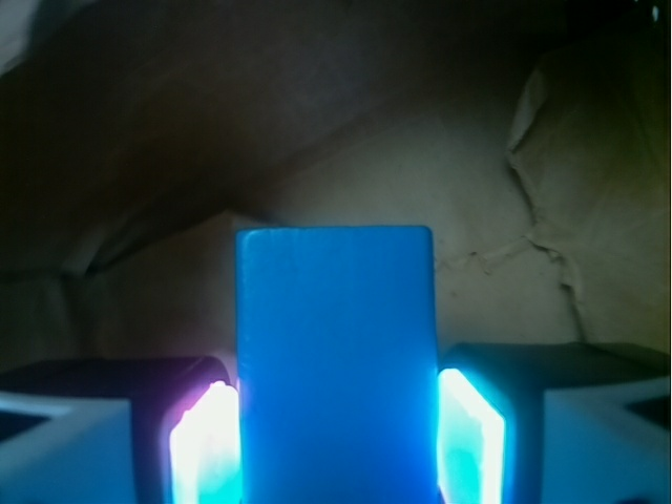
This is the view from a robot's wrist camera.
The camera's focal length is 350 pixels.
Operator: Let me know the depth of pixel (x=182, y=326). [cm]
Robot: The z-distance from the camera to pixel (x=182, y=326) is 15.9 cm.
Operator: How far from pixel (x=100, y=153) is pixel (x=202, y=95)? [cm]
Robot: The direct distance between pixel (x=202, y=95) and pixel (x=100, y=153) works out to 3.9 cm.
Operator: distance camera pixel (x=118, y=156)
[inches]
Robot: In camera coordinates, pixel (x=118, y=156) has a depth of 4.5 in.
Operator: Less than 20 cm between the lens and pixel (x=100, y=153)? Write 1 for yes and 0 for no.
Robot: 1
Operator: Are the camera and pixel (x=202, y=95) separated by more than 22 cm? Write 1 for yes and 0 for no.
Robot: 0
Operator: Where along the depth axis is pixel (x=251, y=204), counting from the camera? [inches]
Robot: Looking through the camera, pixel (x=251, y=204) is about 6.4 in away.
